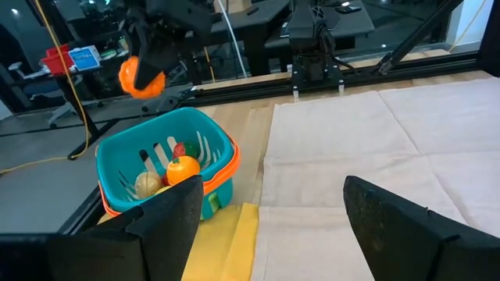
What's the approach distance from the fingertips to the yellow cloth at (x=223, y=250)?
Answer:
roughly 0.141 m
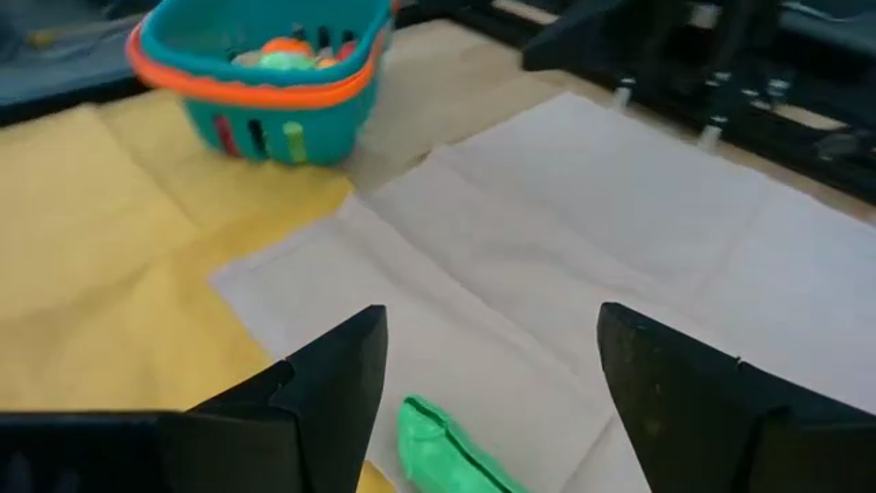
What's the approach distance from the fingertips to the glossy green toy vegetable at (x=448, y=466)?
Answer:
roughly 0.048 m
